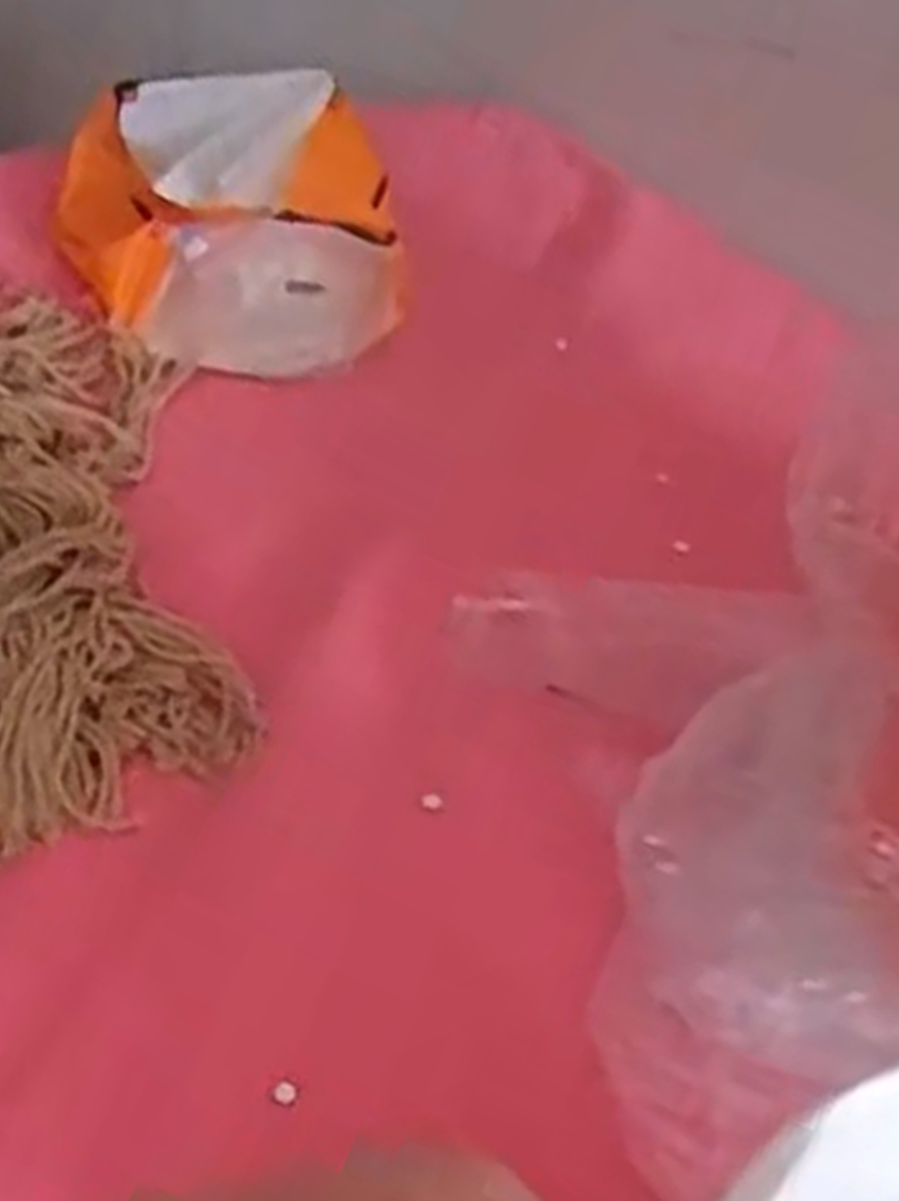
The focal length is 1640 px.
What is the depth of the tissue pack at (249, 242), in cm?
65.1
